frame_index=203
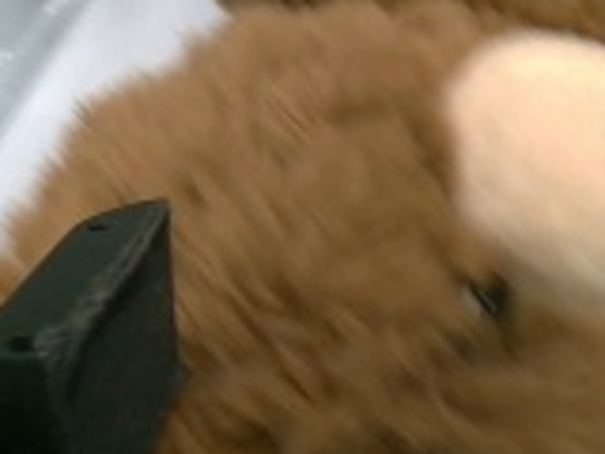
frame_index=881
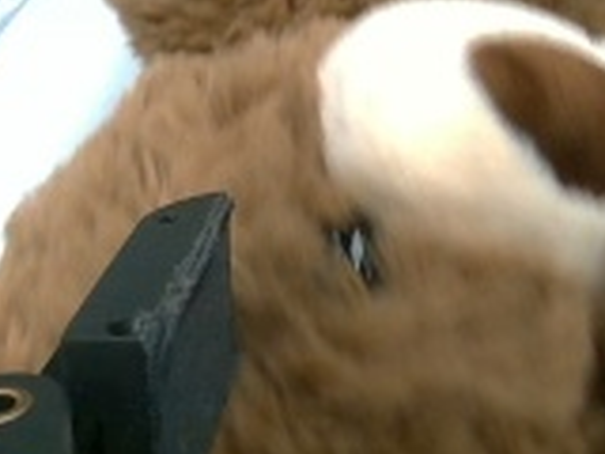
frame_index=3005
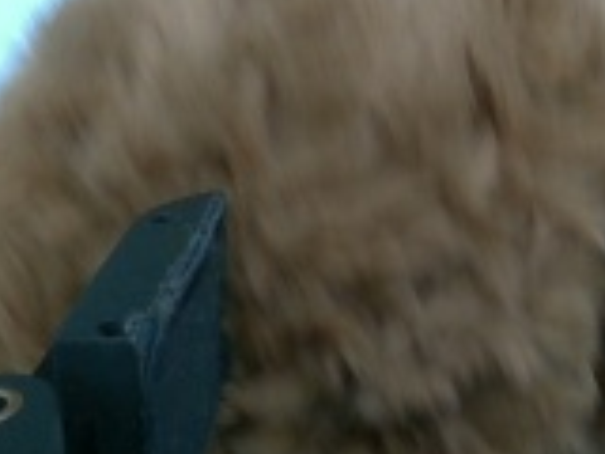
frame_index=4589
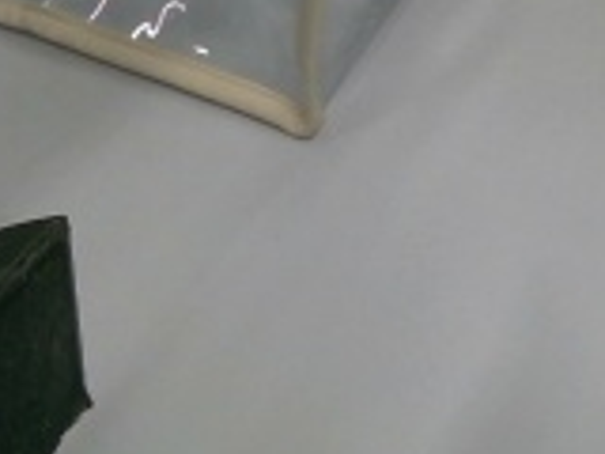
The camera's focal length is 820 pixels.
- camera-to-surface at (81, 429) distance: 8.1 in
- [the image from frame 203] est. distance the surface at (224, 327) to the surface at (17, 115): 7.8 in
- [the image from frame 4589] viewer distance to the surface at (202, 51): 11.2 in
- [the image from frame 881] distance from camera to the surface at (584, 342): 3.9 in
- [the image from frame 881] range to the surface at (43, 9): 12.2 in
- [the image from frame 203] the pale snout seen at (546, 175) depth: 5.1 in
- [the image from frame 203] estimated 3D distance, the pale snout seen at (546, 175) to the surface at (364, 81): 1.5 in
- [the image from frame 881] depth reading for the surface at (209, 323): 3.4 in
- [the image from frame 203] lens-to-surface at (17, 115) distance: 11.3 in
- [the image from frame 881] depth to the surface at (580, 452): 3.8 in
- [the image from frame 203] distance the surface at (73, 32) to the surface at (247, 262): 8.4 in
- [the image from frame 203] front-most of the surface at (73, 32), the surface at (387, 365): The surface at (387, 365)
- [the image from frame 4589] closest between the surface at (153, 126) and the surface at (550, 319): The surface at (550, 319)
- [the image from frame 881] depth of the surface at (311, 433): 3.8 in
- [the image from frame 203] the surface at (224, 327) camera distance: 4.5 in
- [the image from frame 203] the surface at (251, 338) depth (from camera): 4.4 in
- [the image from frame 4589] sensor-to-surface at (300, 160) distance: 10.1 in
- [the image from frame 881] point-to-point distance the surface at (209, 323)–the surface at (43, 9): 10.1 in
